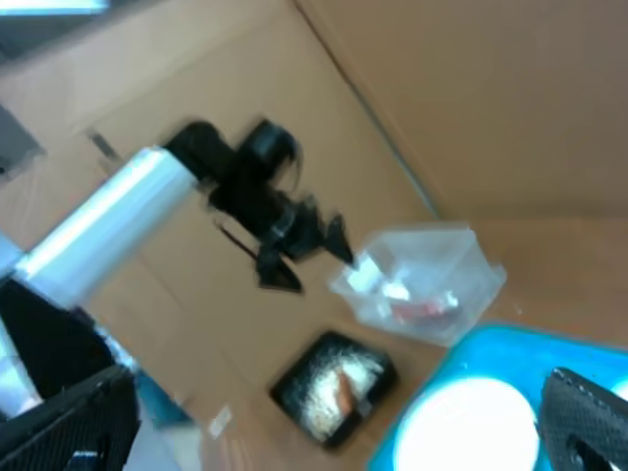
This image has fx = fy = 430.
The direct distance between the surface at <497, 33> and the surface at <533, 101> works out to 12.2 centimeters.
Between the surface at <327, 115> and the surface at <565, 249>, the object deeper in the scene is the surface at <327, 115>.
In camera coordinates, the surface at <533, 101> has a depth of 66.1 centimeters.
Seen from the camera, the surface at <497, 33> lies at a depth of 63.0 centimeters.
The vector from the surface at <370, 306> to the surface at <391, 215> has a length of 35.8 centimeters.
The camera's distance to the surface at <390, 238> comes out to 95.1 centimeters.
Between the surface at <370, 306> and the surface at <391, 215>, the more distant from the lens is the surface at <391, 215>.
